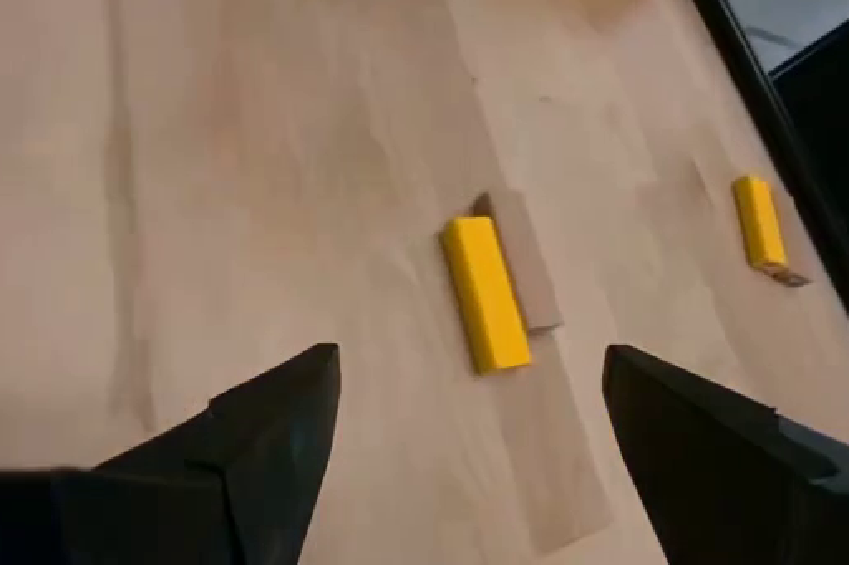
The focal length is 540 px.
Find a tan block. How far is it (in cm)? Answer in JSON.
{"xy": [524, 284], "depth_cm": 26.6}
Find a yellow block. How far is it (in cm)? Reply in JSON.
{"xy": [485, 294], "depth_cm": 25.2}
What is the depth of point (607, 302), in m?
0.307
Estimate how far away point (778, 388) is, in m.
0.346
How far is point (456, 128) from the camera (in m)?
0.305
